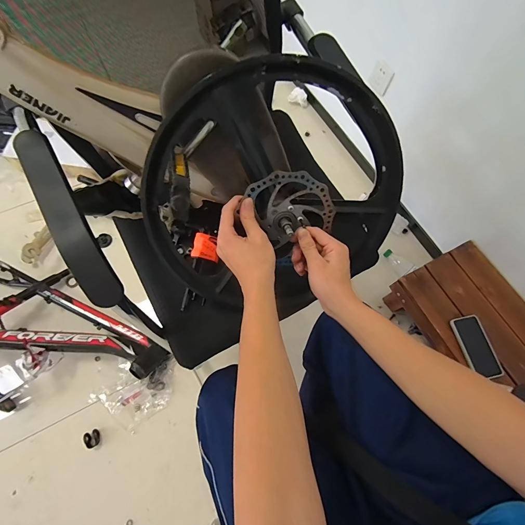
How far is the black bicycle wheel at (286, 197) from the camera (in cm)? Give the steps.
Edges: (140, 182), (402, 182)
Physical size across the view ≈ 42.1 cm
Apparent size = 402 - 140 = 262 px
Focal length ≈ 290 px
Distance = focal length × physical size / apparent size = 290 × 42.1 / 262 = 46.6 cm
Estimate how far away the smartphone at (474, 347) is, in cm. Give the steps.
Edges: (461, 317), (491, 379)
Physical size across the view ≈ 18.8 cm
Apparent size = √((491 - 461)² + (379 - 317)²) = 69 px
Distance = focal length × physical size / apparent size = 290 × 18.8 / 69 = 79.0 cm
